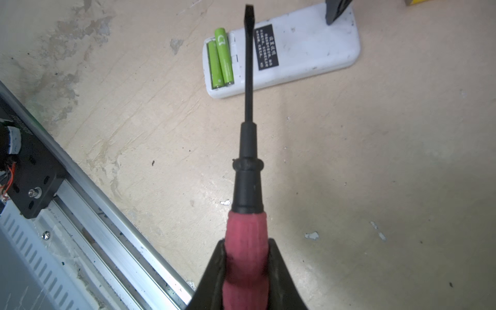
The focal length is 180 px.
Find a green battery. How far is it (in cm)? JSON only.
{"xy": [221, 37], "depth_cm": 16.0}
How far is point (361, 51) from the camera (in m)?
0.150
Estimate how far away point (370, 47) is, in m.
0.149
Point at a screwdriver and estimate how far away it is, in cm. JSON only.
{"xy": [245, 287], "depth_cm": 7.4}
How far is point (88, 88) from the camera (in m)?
0.218
